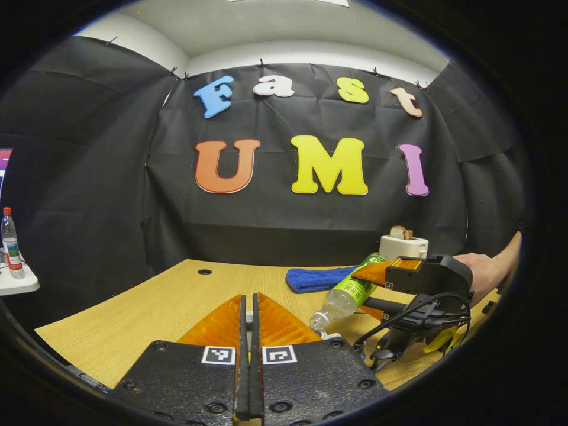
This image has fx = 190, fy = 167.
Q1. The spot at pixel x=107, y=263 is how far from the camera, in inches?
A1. 19.7 inches

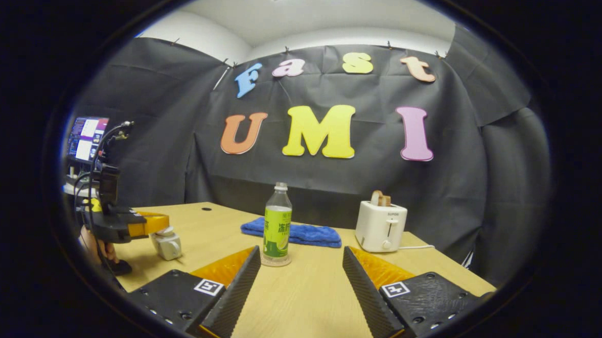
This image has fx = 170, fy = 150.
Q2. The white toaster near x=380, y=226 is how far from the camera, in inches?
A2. 16.0 inches

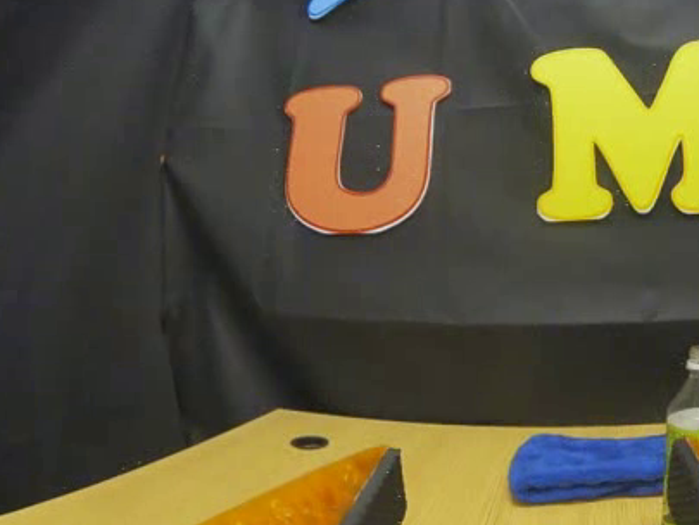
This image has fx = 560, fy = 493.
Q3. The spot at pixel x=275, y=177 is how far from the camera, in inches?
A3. 39.6 inches

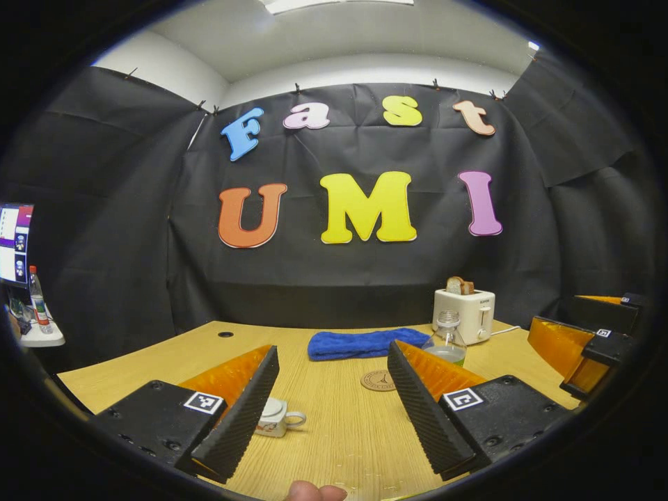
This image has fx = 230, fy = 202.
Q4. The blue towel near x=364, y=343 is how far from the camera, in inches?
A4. 20.3 inches

